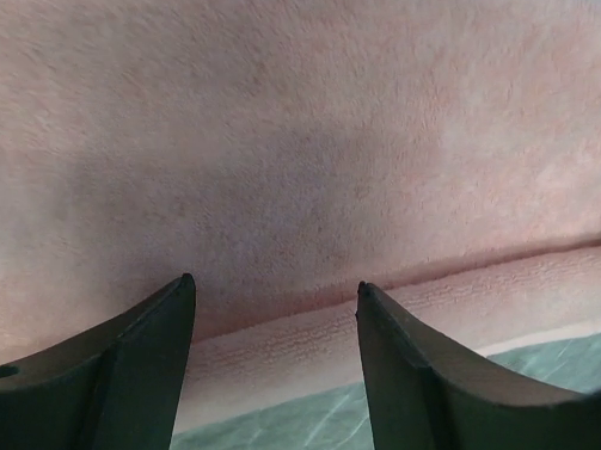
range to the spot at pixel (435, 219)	180 millimeters
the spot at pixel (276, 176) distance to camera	148 millimeters
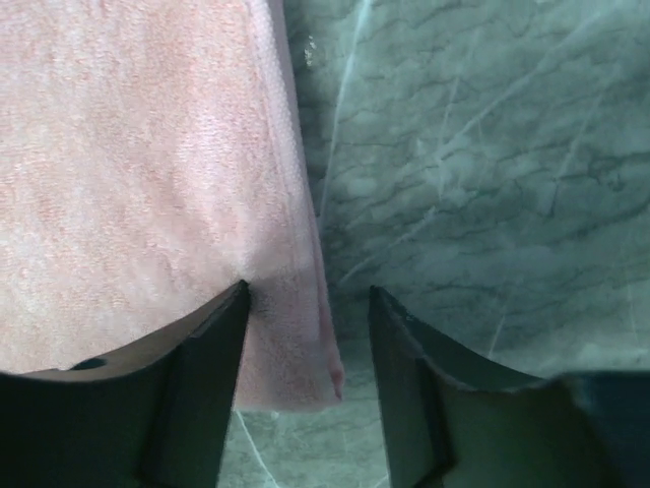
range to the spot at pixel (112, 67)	132 millimeters
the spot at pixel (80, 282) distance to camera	168 millimeters
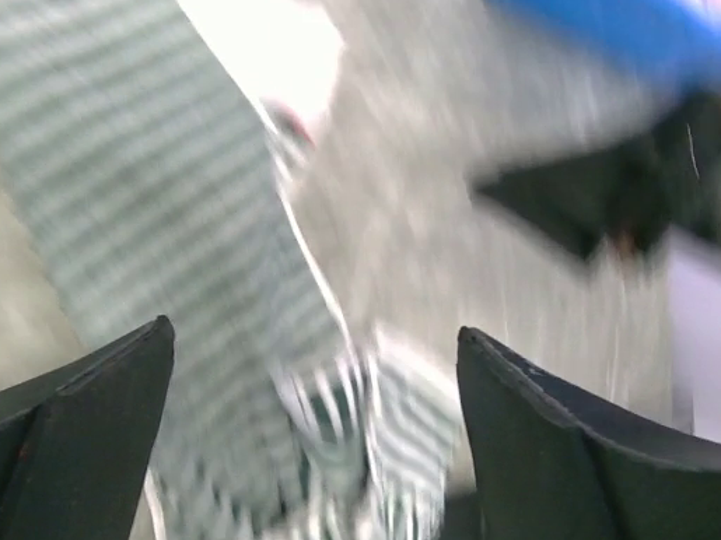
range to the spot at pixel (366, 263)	410 millimeters
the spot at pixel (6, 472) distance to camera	75 millimeters
